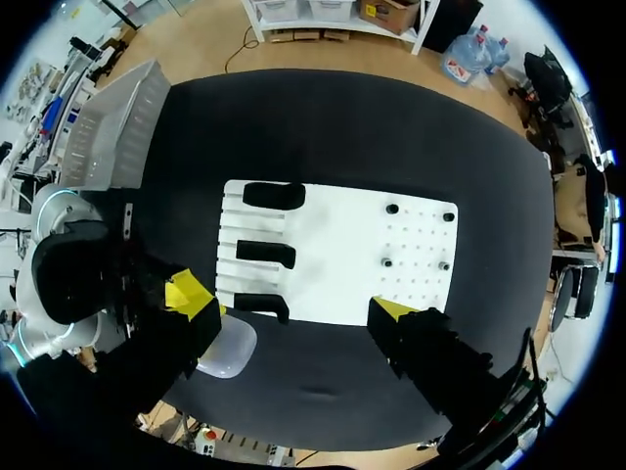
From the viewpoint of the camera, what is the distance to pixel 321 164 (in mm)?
236

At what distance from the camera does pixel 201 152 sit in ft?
0.834

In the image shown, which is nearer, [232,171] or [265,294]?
[265,294]

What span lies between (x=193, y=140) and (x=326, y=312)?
0.297m

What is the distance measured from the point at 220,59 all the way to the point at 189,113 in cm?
142.7

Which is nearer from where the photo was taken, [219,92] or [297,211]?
[297,211]

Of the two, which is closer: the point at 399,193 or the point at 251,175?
the point at 399,193

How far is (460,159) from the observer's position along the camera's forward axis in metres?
0.214

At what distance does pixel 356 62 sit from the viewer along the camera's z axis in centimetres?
98.3

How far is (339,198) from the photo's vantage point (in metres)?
0.226

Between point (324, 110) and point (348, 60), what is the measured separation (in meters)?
1.234

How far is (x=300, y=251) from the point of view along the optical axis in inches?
9.00

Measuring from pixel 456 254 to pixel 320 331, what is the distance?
0.202 m

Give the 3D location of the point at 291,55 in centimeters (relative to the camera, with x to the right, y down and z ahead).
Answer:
(-6.0, -116.0, 102.8)

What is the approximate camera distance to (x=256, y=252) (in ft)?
0.696

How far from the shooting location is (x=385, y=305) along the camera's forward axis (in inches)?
3.61

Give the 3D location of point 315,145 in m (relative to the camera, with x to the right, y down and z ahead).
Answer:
(0.018, -0.101, 0.237)
